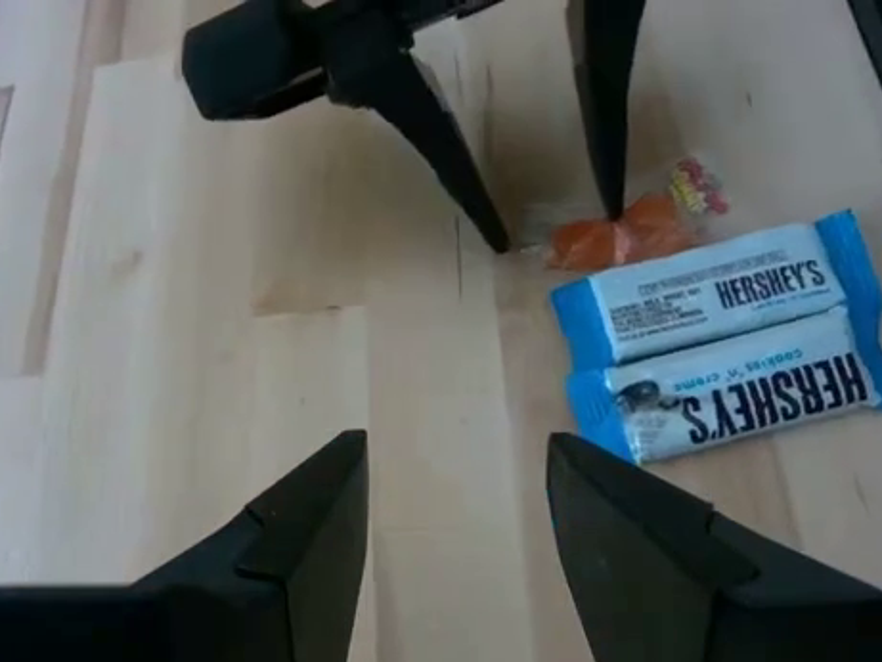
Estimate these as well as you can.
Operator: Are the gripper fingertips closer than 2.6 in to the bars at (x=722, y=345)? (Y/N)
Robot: N
